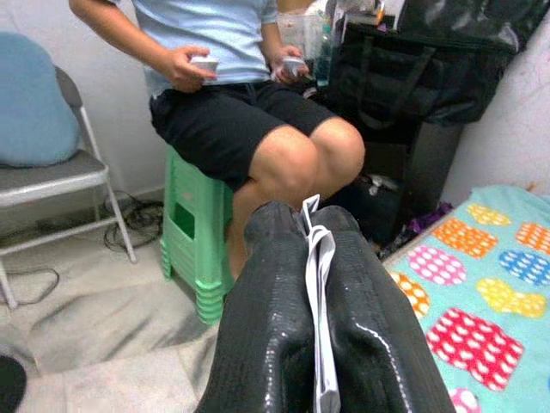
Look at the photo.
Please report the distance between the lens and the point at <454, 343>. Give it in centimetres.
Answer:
57.8 centimetres
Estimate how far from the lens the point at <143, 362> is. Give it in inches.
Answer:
37.9 inches
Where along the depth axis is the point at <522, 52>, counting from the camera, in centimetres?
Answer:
106.7 centimetres
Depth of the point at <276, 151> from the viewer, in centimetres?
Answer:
69.8 centimetres
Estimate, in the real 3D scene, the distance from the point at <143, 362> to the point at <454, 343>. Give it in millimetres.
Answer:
790 millimetres
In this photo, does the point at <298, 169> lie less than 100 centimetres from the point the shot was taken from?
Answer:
yes
